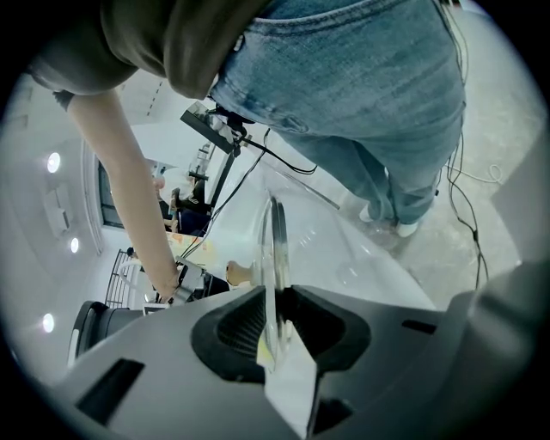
**Question:** distance camera the spot at 237,308
Measure in millimetres.
**Answer:** 61 mm

**Question:** distance camera the spot at 198,253
Measure in millimetres.
**Answer:** 419 mm

**Question:** distance camera the spot at 334,312
Measure in millimetres.
**Answer:** 54 mm

**Question:** distance camera the spot at 213,267
Measure in millimetres.
**Answer:** 422 mm

